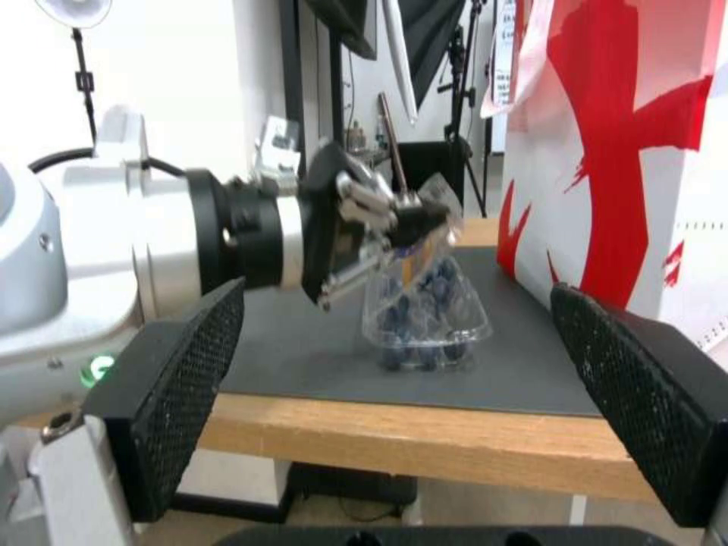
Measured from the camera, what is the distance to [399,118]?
276.3 centimetres

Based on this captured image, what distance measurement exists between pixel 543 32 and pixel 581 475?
0.230 meters

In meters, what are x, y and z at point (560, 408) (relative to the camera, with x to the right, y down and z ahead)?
(0.131, 0.068, 0.246)

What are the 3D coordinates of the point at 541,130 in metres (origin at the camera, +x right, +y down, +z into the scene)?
(0.167, -0.103, 0.347)

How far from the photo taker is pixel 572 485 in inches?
8.27

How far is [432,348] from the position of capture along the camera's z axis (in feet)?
1.010

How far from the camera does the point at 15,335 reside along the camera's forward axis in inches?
5.84

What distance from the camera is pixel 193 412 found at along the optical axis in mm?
85

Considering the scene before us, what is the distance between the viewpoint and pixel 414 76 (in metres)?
1.304

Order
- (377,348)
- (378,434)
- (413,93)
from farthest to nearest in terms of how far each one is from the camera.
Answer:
(413,93), (377,348), (378,434)

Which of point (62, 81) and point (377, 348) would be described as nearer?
point (377, 348)

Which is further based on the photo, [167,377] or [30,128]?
[30,128]

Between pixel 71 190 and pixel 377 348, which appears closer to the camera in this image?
pixel 71 190

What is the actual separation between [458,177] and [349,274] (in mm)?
2059

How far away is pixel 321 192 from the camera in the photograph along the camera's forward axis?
0.749 feet

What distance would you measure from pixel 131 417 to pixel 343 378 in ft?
0.768

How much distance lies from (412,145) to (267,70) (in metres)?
1.881

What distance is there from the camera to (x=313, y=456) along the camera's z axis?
247 mm

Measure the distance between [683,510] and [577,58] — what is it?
286 mm

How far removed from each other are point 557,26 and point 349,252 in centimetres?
22.7

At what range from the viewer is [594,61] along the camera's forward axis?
0.269m

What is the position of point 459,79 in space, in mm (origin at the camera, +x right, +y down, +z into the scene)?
(477, -748, 1862)

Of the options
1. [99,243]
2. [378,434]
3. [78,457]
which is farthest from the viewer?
[378,434]
